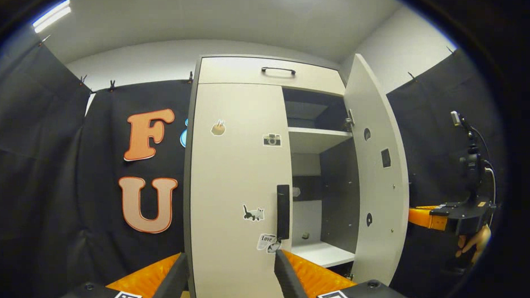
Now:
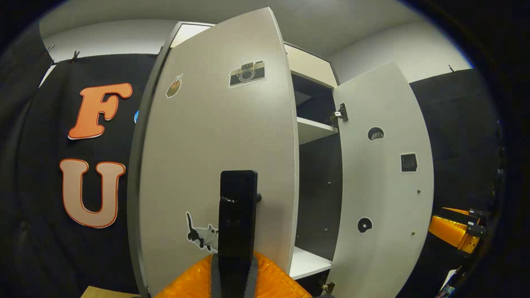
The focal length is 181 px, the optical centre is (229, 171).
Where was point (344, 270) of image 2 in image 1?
[362, 260]
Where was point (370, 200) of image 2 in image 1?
[376, 196]
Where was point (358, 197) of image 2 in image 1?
[366, 194]
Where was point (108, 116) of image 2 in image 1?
[157, 140]
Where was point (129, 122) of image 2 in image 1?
[176, 143]
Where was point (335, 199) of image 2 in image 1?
[352, 198]
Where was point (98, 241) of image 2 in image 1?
[154, 244]
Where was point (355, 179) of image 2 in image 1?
[365, 180]
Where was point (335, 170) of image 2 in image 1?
[350, 173]
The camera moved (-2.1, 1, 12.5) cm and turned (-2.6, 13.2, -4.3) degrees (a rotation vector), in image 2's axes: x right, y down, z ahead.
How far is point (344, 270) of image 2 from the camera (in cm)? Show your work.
Match in image 1: (362, 260)
Lens distortion: too large to triangulate
Depth ≈ 30.4 cm
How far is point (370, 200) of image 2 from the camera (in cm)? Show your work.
Match in image 1: (376, 196)
Lens distortion: too large to triangulate
Depth ≈ 28.6 cm
